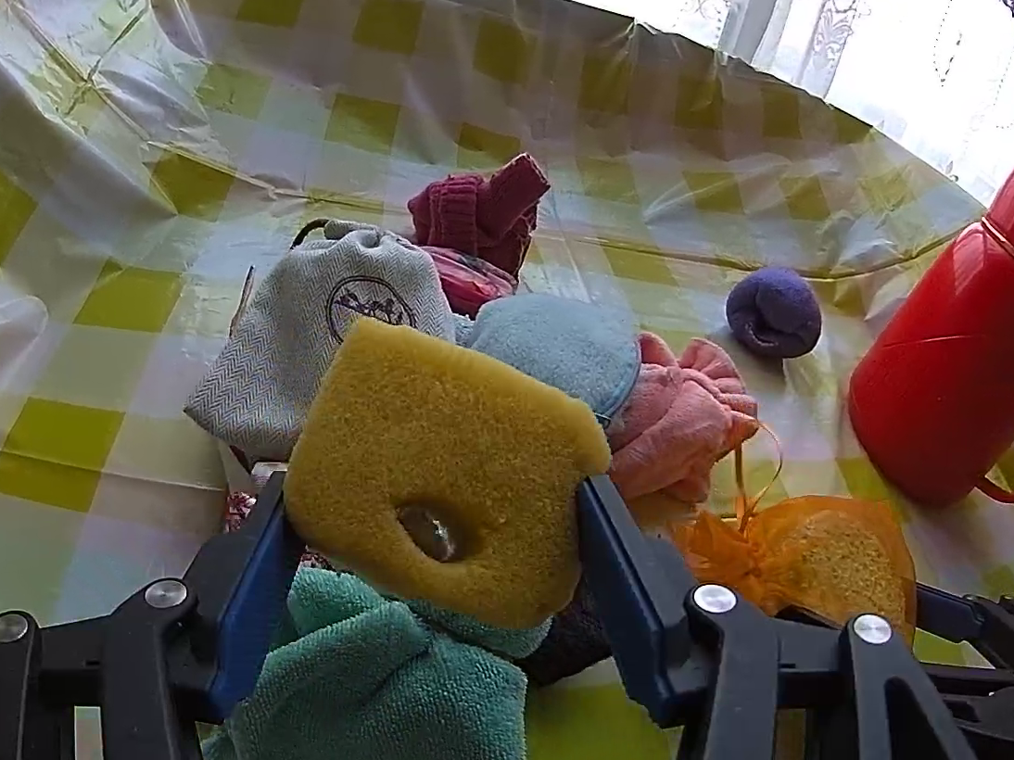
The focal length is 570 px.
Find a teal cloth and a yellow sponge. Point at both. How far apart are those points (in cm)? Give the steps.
Teal cloth: at (378, 740), depth ≈ 11.7 cm
Yellow sponge: at (419, 425), depth ≈ 11.2 cm
Gap in the image plane ≈ 8.5 cm
Depth gap = 11.7 - 11.2 = 0.5 cm
Distance = √(gap in the image plane² + depth gap²) = √(8.5² + 0.5²) = 8.5 cm
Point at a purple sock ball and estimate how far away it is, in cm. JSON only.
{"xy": [774, 317], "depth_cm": 33.6}
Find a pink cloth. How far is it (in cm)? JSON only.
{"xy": [687, 413], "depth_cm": 22.3}
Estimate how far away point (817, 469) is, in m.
0.28
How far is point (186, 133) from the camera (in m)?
0.37
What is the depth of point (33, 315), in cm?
25.1
